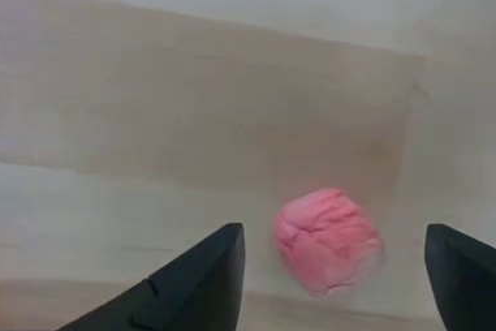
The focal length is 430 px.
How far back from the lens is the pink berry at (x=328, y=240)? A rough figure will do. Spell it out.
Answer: Nine centimetres.
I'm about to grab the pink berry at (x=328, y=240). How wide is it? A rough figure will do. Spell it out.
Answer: Two centimetres.
